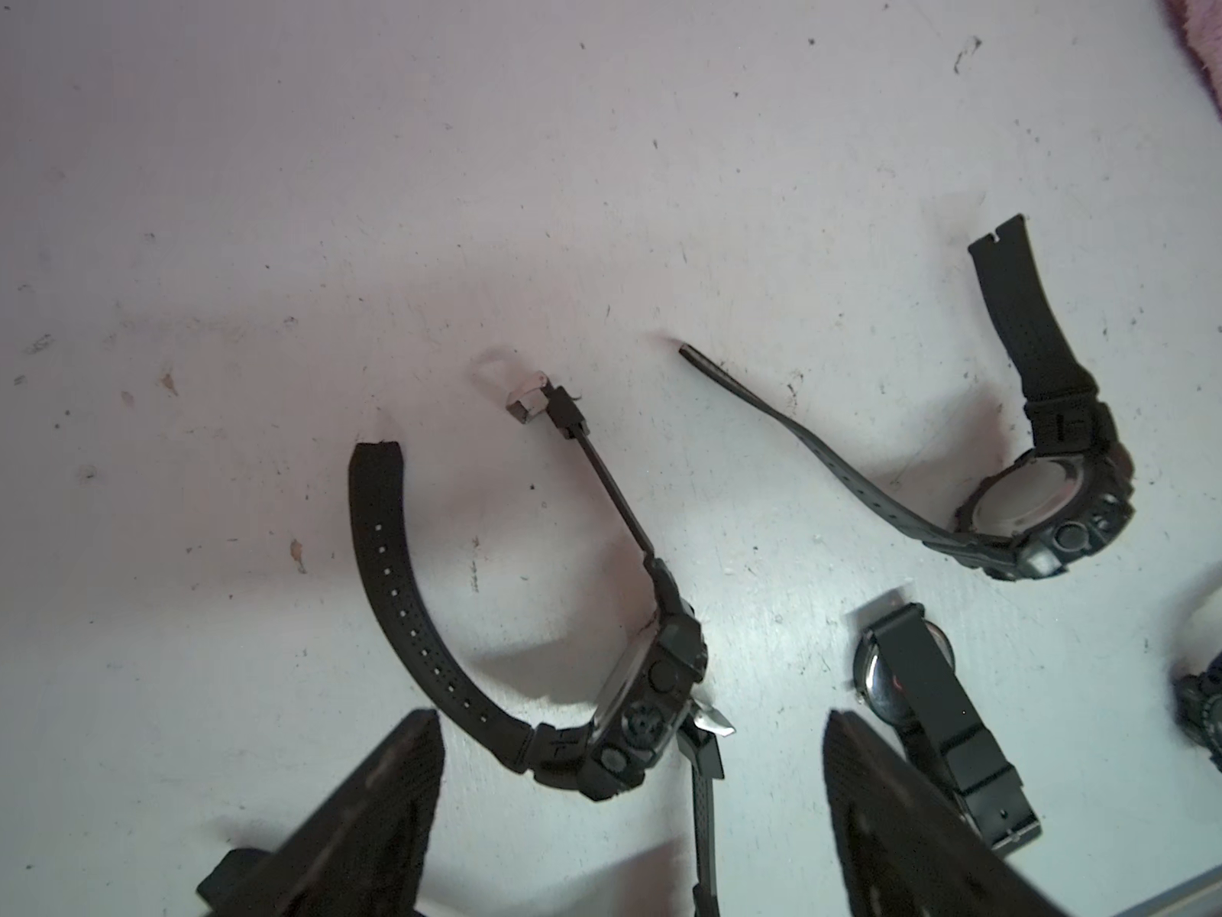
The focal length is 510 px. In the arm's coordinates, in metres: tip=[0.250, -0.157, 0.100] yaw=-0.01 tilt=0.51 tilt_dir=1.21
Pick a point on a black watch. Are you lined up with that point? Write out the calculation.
Black watch: pixel (648, 698)
Going straight down, the gripper lands at: (581, 607)
Error right in the image ≈ 0.013 m
Error up in the image ≈ -0.010 m
Image right, in the arm's axes = (cos(yaw), sin(yaw)) = (cos(-0.01), sin(-0.01)) = (1.000, -0.010)
Image up, in the arm's axes = (-sin(yaw), cos(yaw)) = (0.010, 1.000)
Move = error right × image right + error up × image up = 0.013 × (1.000, -0.010) + (-0.010) × (0.010, 1.000) = (0.013, -0.010) m
New position = tip + move = (0.250, -0.157) + (0.013, -0.010) = (0.263, -0.167) m
Length of the move = √(0.013² + (-0.010)²) = 0.016 m
Lined up (within 0.02 m)? 0.016 < 0.02, so yes
